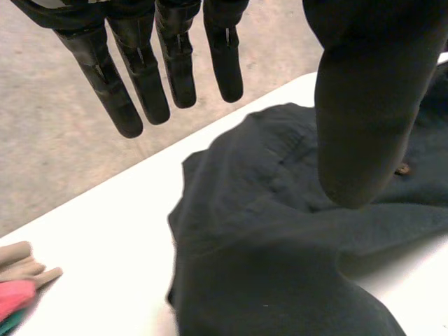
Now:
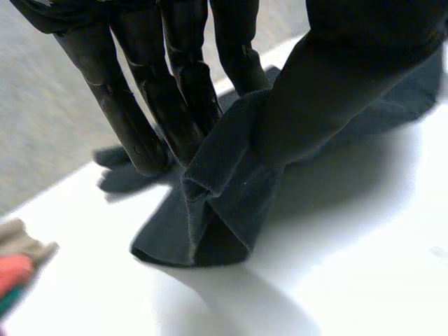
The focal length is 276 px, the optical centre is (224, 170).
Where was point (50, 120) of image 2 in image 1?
[67, 141]
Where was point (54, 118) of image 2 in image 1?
[71, 139]
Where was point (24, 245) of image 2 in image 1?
[29, 270]
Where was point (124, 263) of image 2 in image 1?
[126, 298]
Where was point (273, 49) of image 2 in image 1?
[288, 83]
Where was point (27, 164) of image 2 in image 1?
[40, 182]
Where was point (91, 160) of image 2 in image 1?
[104, 180]
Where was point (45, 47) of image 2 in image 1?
[70, 73]
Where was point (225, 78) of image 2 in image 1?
[239, 108]
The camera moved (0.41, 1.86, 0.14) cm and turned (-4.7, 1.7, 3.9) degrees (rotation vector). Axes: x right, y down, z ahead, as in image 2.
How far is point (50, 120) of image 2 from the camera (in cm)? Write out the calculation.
Match in image 1: (67, 141)
Lens distortion: small
Corrected for the turn = (67, 141) rotated by (4.7, -1.7, -3.9) degrees = (52, 129)
Disparity in y = 129 - 120 = 9 px, too small to triangulate
Depth ~ 59.8 cm
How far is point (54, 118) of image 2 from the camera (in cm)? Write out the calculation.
Match in image 1: (71, 139)
Lens distortion: small
Corrected for the turn = (71, 139) rotated by (4.7, -1.7, -3.9) degrees = (56, 126)
Disparity in y = 126 - 118 = 8 px, too small to triangulate
Depth ~ 60.3 cm
